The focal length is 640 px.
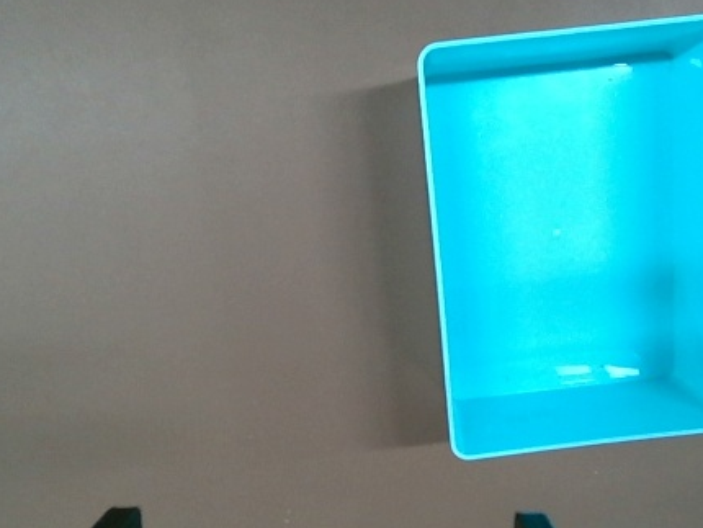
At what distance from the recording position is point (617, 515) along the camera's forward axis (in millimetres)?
616

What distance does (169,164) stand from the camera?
57.0cm

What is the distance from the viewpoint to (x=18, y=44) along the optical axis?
0.56 meters

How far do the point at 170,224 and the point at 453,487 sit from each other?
0.37 m

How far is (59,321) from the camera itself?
1.951ft

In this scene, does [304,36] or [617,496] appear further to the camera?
[617,496]

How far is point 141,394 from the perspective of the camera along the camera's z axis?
23.80 inches

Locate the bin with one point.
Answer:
(442, 244)

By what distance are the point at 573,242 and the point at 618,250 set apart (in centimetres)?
4.4

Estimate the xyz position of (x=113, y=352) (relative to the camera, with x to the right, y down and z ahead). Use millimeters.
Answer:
(-223, 84, 599)

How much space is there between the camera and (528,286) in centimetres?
58.1

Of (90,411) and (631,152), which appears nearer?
(631,152)

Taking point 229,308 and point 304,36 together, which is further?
point 229,308

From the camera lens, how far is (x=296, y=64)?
1.821 ft

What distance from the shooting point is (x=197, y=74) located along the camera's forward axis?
1.831ft

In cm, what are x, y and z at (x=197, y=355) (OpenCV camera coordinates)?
(-14.5, 8.7, 59.7)

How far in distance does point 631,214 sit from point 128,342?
1.574 feet

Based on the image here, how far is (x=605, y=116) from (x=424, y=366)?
27.9 centimetres
